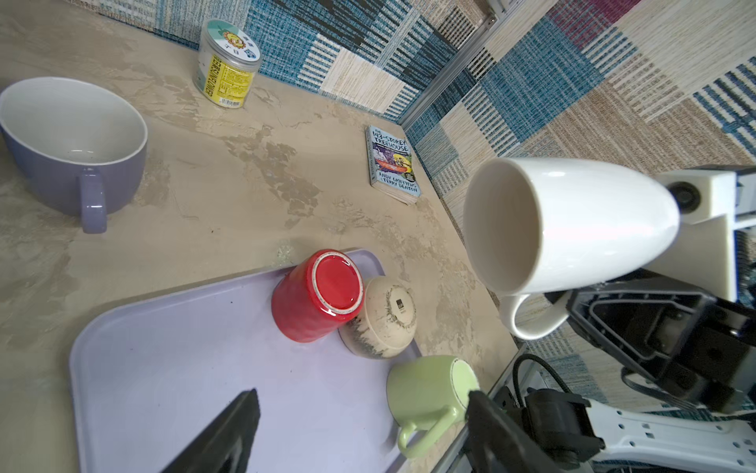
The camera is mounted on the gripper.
(1) If this photo were flipped horizontally, which side would the cup be on, left or right?
Solution: Left
(2) Suppose the photo is turned upside down. Does the cup end up nearer the bottom than the blue-handled mug at (75,132)?
Solution: No
(3) To set a sponge in the same half of the image as the blue-handled mug at (75,132), should the robot put it in the right or left half?
Solution: Left
(4) Which way, right or left in the image, would the blue-handled mug at (75,132) be shoved if the cup were pushed straight into it?
Solution: Left
(5) If this photo were mirrored left to right, would the part of the lilac tray at (166,357) end up on the right half?
Solution: Yes
(6) Is the lilac tray at (166,357) farther from the right or left edge of the photo?
Solution: Right
